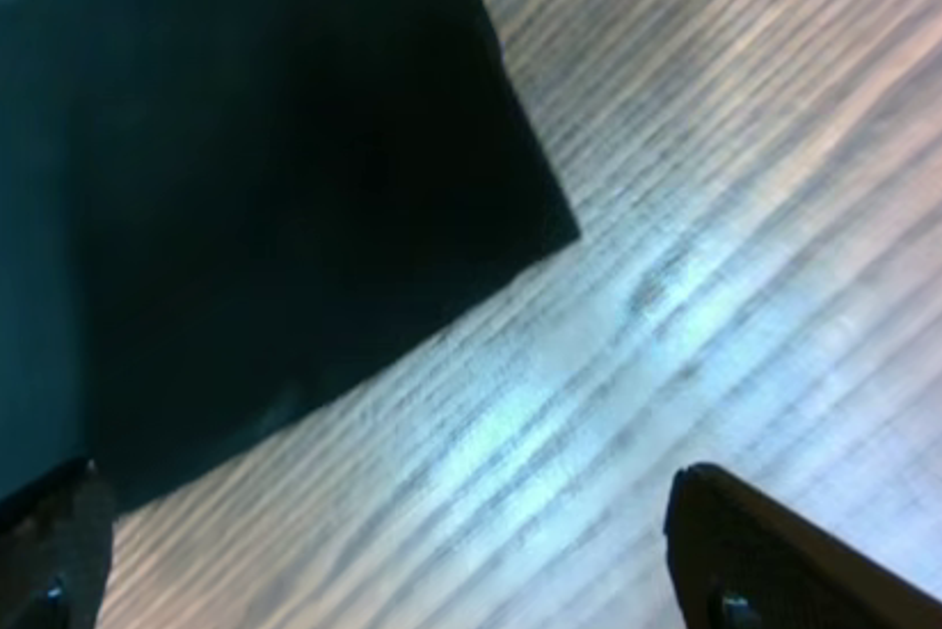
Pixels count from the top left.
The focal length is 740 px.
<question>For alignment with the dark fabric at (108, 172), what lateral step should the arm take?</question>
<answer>4.9 centimetres to the left.</answer>
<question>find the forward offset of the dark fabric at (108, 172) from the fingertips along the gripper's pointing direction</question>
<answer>4.9 centimetres.</answer>
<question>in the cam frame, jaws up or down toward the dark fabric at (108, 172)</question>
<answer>Up.</answer>
